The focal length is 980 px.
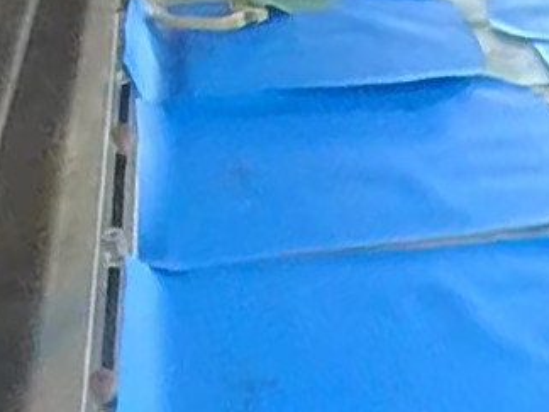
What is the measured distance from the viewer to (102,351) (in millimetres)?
992

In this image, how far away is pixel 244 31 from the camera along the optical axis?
1.706 meters

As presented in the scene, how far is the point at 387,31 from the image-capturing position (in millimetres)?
1626

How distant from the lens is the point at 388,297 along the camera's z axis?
1.097 meters

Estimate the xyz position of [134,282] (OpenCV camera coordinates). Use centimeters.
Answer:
(-16.2, 8.8, 113.9)

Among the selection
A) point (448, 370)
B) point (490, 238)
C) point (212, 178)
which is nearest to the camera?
point (448, 370)

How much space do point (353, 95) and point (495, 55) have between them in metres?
0.283

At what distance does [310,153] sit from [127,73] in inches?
13.43

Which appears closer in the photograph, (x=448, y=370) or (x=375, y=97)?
(x=448, y=370)

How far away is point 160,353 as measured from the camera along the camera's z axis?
104.0 cm

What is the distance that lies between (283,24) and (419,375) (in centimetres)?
87.6

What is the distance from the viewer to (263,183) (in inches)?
52.19

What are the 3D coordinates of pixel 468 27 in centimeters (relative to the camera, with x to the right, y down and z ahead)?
(33.6, -30.8, 168.2)

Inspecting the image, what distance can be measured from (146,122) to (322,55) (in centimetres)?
31.8

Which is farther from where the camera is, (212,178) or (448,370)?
(212,178)

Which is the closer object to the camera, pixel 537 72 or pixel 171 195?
pixel 171 195

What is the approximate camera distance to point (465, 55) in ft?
5.219

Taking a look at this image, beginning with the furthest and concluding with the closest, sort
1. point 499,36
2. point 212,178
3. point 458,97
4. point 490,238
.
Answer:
point 499,36
point 458,97
point 212,178
point 490,238

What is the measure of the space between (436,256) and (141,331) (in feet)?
1.170

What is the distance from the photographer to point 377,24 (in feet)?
5.412

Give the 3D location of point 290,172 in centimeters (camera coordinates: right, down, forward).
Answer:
(2.2, -4.6, 133.6)

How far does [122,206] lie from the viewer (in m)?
1.210

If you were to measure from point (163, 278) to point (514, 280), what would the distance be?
0.407 metres
